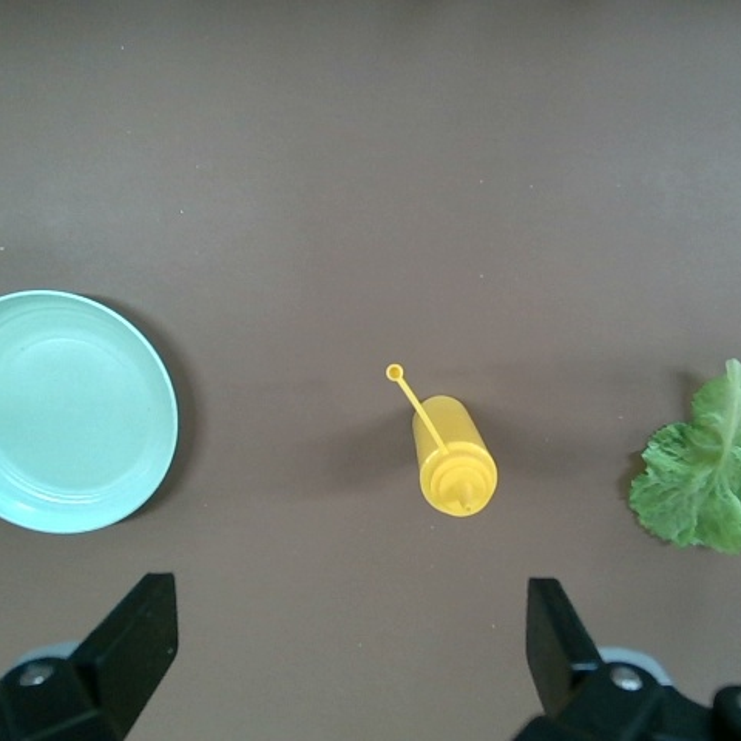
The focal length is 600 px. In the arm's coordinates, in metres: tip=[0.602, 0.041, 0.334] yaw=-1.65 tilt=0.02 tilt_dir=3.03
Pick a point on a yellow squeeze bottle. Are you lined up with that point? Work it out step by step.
Yellow squeeze bottle: pixel (451, 460)
Spot straight below the gripper: (380, 390)
Error right in the picture ≈ 0.045 m
Error up in the picture ≈ -0.019 m
Picture right, in the arm's axes = (cos(yaw), sin(yaw)) = (cos(-1.65), sin(-1.65)) = (-0.079, -0.997)
Picture up, in the arm's axes = (-sin(yaw), cos(yaw)) = (0.997, -0.079)
Move = error right · picture right + error up · picture up = 0.045 · (-0.079, -0.997) + (-0.019) · (0.997, -0.079) = (-0.022, -0.043) m
New position = tip + move = (0.602, 0.041) + (-0.022, -0.043) = (0.580, -0.002) m
Distance to move = √((-0.022)² + (-0.043)²) = 0.048 m
Lined up (within 0.02 m)? 0.048 ≥ 0.02, so no
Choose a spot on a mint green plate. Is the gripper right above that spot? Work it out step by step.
Mint green plate: pixel (50, 412)
Spot straight below the gripper: (380, 390)
Error right in the picture ≈ -0.275 m
Error up in the picture ≈ -0.013 m
Picture right, in the arm's axes = (cos(yaw), sin(yaw)) = (cos(-1.65), sin(-1.65)) = (-0.079, -0.997)
Picture up, in the arm's axes = (-sin(yaw), cos(yaw)) = (0.997, -0.079)
Move = error right · picture right + error up · picture up = -0.275 · (-0.079, -0.997) + (-0.013) · (0.997, -0.079) = (0.009, 0.275) m
New position = tip + move = (0.602, 0.041) + (0.009, 0.275) = (0.611, 0.316) m
Distance to move = √(0.009² + 0.275²) = 0.275 m
Lined up (within 0.02 m)? 0.275 ≥ 0.02, so no
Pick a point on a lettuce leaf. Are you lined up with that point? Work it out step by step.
Lettuce leaf: pixel (707, 470)
Spot straight below the gripper: (380, 390)
Error right in the picture ≈ 0.269 m
Error up in the picture ≈ -0.068 m
Picture right, in the arm's axes = (cos(yaw), sin(yaw)) = (cos(-1.65), sin(-1.65)) = (-0.079, -0.997)
Picture up, in the arm's axes = (-sin(yaw), cos(yaw)) = (0.997, -0.079)
Move = error right · picture right + error up · picture up = 0.269 · (-0.079, -0.997) + (-0.068) · (0.997, -0.079) = (-0.089, -0.263) m
New position = tip + move = (0.602, 0.041) + (-0.089, -0.263) = (0.513, -0.222) m
Distance to move = √((-0.089)² + (-0.263)²) = 0.278 m
Lined up (within 0.02 m)? 0.278 ≥ 0.02, so no
